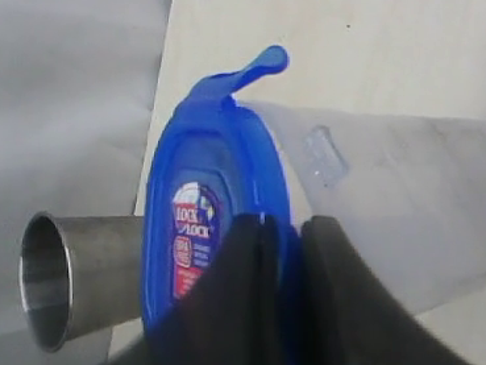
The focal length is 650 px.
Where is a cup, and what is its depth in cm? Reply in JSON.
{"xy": [74, 277], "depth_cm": 39.1}
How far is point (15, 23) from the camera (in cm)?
47.3
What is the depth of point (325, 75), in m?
0.404
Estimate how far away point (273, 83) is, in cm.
44.4
